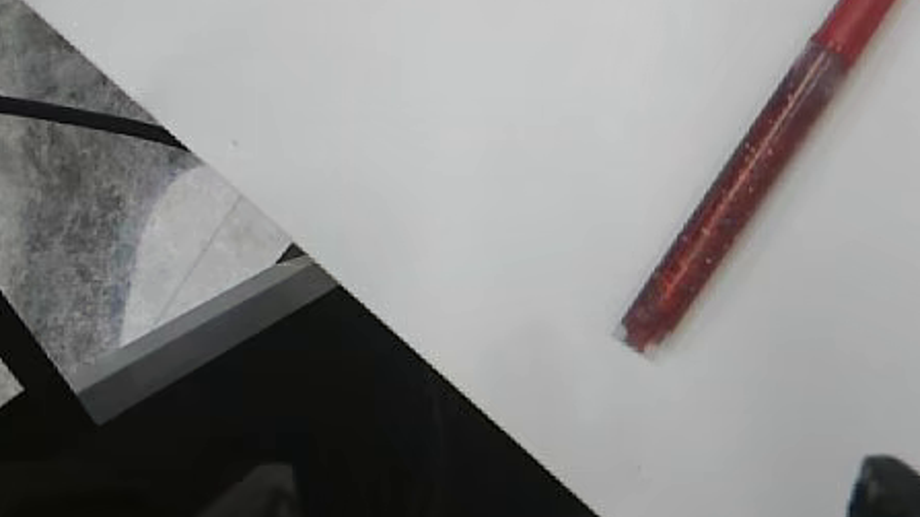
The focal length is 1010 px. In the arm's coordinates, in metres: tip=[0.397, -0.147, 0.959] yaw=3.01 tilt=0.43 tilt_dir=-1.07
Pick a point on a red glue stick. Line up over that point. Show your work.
Red glue stick: pixel (768, 145)
Spot straight below the gripper: (717, 317)
Error right in the image ≈ 0.014 m
Error up in the image ≈ 0.049 m
Image right, in the arm's axes = (cos(yaw), sin(yaw)) = (cos(3.01), sin(3.01)) = (-0.991, 0.131)
Image up, in the arm's axes = (-sin(yaw), cos(yaw)) = (-0.131, -0.991)
Move = error right × image right + error up × image up = 0.014 × (-0.991, 0.131) + 0.049 × (-0.131, -0.991) = (-0.020, -0.047) m
Target = tip + move = (0.397, -0.147) + (-0.020, -0.047) = (0.377, -0.194) m
Distance to move = √((-0.020)² + (-0.047)²) = 0.051 m
Lined up before the move (within 0.02 m)? 0.051 ≥ 0.02, so no
